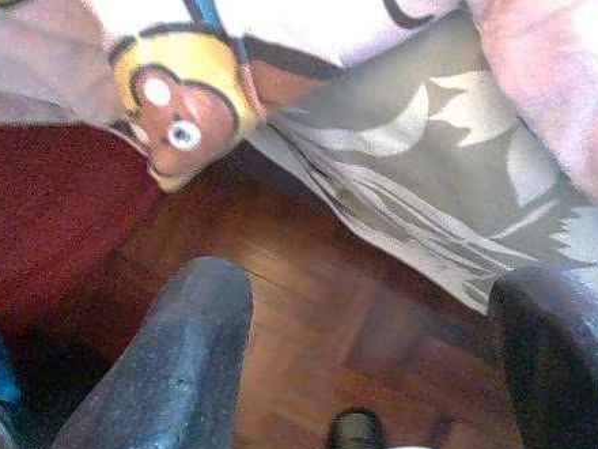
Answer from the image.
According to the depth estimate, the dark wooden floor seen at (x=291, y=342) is 63 centimetres from the camera.
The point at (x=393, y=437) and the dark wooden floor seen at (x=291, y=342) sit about 16 centimetres from each other.
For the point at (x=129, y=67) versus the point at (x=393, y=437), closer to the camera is the point at (x=129, y=67).
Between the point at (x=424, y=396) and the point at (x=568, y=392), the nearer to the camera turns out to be the point at (x=568, y=392).
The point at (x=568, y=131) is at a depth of 21 centimetres.
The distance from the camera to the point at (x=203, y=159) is 25 centimetres.
